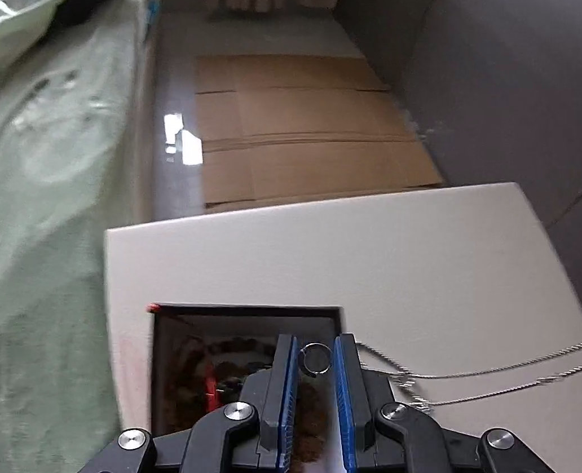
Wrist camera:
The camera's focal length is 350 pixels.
Along the camera's viewing axis, the white textured table @ (450, 257) is 28.9 centimetres out.
The distance from the camera to point (377, 138) is 102.3 centimetres.
A straight line from the open dark jewelry box @ (248, 340) to the white textured table @ (450, 257) would be 19.3 centimetres long.
